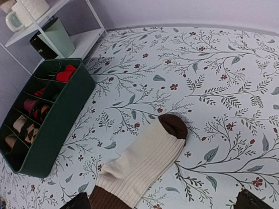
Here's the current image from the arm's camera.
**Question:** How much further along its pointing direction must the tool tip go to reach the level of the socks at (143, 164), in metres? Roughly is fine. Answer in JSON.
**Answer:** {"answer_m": 0.16}

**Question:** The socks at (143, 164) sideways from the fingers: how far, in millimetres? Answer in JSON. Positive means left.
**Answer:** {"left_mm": 31}

